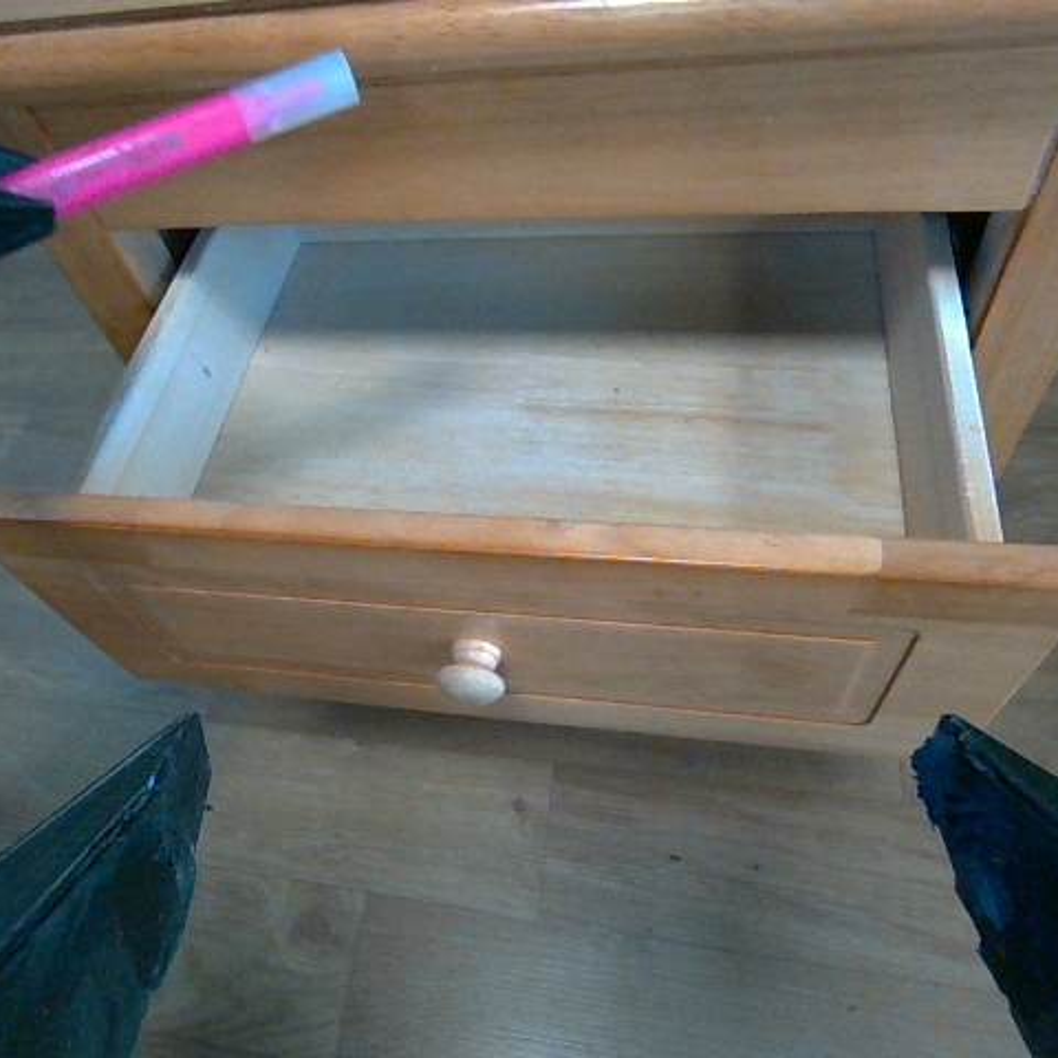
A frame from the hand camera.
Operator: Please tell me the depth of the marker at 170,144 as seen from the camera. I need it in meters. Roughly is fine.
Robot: 0.22
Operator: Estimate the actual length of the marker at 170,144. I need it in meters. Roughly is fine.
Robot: 0.09
